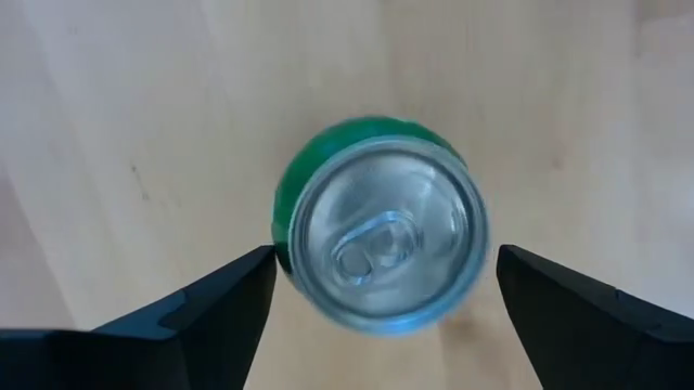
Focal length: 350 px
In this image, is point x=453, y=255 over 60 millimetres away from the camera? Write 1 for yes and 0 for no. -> 1
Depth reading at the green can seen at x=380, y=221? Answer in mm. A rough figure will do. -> The z-distance from the camera to the green can seen at x=380, y=221 is 100 millimetres.
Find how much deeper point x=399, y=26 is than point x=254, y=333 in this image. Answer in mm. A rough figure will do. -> How much farther point x=399, y=26 is than point x=254, y=333 from the camera: 108 millimetres.
